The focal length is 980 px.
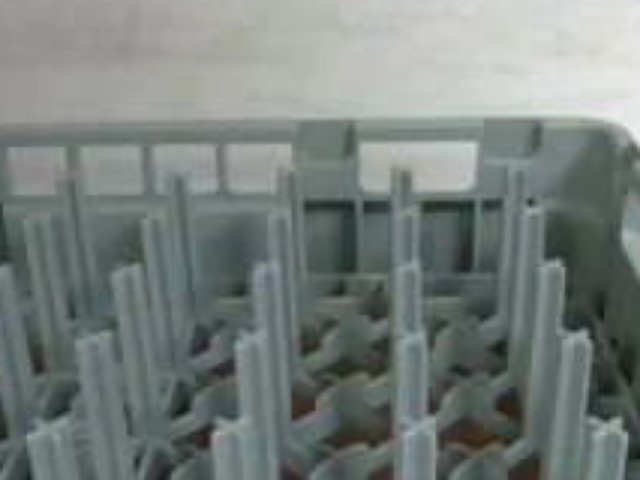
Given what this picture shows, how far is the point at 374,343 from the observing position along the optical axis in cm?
47.4

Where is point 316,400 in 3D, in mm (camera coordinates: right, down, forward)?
(-1, 69, 414)

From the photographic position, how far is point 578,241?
20.18 inches

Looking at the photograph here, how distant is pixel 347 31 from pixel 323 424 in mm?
266

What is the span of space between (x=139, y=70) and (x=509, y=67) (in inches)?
8.68

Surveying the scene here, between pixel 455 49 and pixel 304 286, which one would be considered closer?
pixel 304 286

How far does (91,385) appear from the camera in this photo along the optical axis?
345 millimetres

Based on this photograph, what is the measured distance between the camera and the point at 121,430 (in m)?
0.35

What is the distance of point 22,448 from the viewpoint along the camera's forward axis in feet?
1.29

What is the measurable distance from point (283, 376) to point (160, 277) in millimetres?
118

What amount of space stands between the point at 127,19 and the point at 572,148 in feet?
0.89

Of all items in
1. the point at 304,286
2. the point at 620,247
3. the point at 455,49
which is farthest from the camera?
the point at 455,49

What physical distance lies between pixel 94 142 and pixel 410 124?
0.16 metres

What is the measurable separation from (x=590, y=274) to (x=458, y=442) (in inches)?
5.80

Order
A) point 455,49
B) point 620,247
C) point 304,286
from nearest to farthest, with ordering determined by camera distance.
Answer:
point 620,247 < point 304,286 < point 455,49

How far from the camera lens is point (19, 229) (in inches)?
21.21

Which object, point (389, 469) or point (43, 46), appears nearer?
point (389, 469)

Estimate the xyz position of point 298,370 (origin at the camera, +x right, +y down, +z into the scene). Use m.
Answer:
(-0.010, 0.061, 0.446)

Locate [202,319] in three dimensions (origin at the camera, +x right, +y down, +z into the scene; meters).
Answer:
(-0.059, 0.041, 0.497)

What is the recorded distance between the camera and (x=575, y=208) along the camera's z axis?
1.682 feet

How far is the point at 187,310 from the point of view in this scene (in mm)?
496

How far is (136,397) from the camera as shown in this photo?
39.2 centimetres
